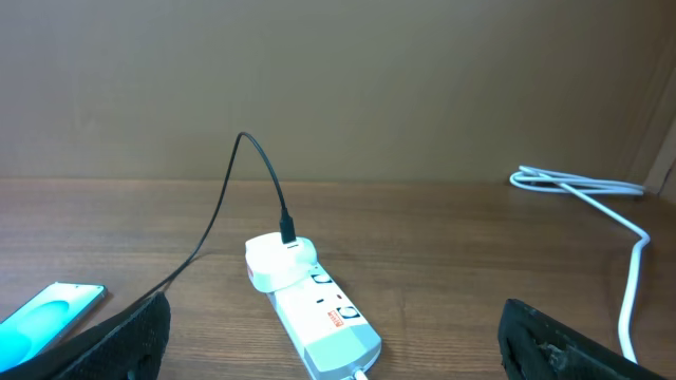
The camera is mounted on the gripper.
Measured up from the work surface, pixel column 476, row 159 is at 42 mm.
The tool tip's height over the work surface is 190 mm.
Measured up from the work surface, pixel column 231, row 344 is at 0 mm.
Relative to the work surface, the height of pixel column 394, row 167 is 25 mm.
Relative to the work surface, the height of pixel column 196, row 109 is 133 mm.
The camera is 262 mm above the work surface.
